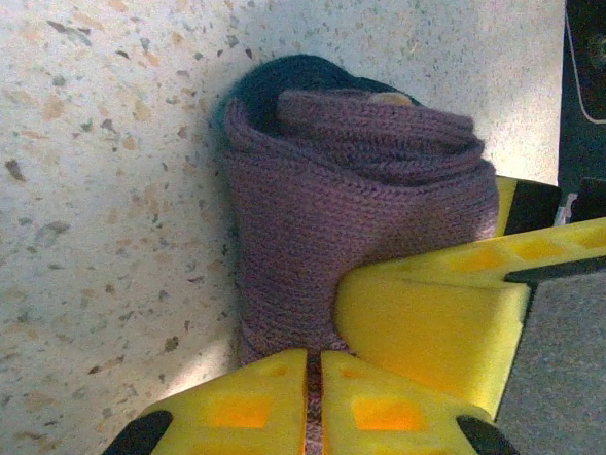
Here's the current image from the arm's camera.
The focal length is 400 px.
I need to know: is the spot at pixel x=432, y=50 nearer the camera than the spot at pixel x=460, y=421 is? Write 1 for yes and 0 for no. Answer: 0
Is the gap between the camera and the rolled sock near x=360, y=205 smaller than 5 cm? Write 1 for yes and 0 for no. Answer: 0
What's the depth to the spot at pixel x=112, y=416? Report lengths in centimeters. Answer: 8.4 cm
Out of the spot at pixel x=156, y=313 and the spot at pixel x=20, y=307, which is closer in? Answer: The spot at pixel x=20, y=307
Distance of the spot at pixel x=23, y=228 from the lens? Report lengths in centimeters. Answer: 6.8 cm
